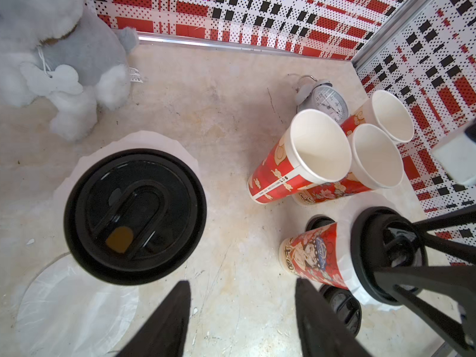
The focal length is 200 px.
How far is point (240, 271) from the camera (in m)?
0.32
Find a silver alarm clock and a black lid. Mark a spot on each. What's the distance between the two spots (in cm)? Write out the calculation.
Silver alarm clock: at (317, 95), depth ≈ 45.4 cm
Black lid: at (136, 211), depth ≈ 13.2 cm
Offset across the image ≈ 30.7 cm
Depth offset = 45.4 − 13.2 = 32.2 cm
Distance = √(offset across the image² + depth offset²) = √(30.7² + 32.2²) = 44.5 cm
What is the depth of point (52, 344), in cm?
22.5
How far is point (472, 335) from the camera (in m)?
0.12
